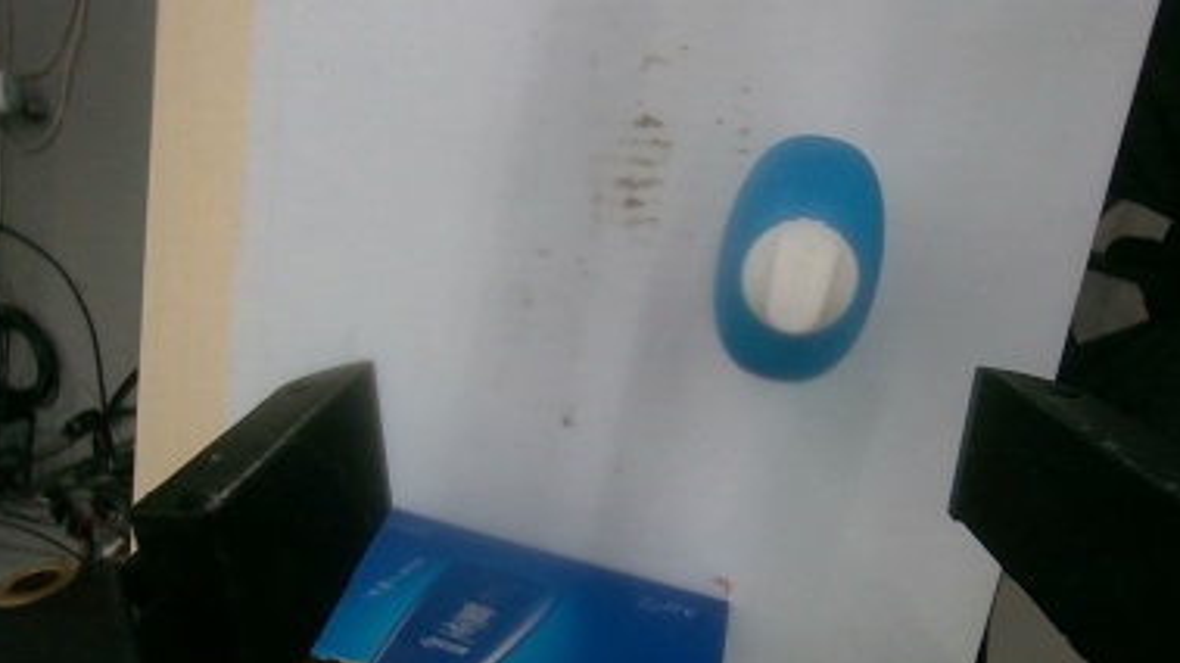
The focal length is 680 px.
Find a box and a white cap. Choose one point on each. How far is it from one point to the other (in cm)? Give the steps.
Box: pixel (505, 645), depth ~ 31.7 cm
White cap: pixel (801, 269), depth ~ 19.0 cm
Offset in the image plane ~ 18.7 cm
Depth offset = 31.7 - 19.0 = 12.7 cm
Distance = sqrt(offset in the image plane**2 + depth offset**2) = sqrt(18.7**2 + 12.7**2) = 22.6 cm
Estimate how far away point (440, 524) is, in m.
0.44
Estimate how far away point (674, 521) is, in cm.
40.6
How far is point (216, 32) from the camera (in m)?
0.44
